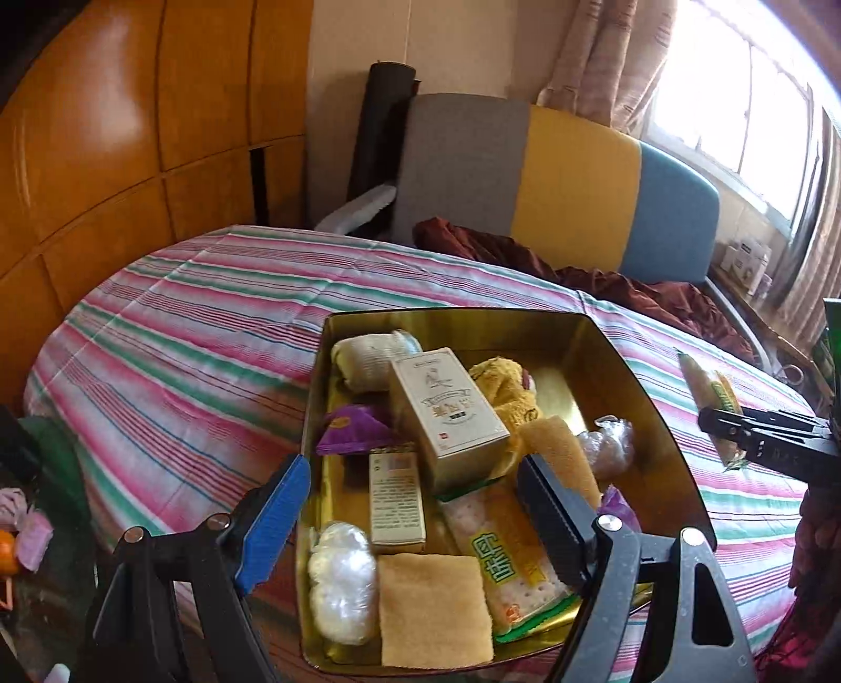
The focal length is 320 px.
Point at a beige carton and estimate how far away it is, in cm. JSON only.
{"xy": [439, 406], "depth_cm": 21.2}
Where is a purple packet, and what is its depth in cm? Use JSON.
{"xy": [355, 427], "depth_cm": 21.1}
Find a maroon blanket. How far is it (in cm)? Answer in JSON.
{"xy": [678, 304], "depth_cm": 53.1}
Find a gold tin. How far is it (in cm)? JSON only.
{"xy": [582, 380], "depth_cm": 31.4}
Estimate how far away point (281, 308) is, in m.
0.373
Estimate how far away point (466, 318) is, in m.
0.310
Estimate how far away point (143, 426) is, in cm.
22.9
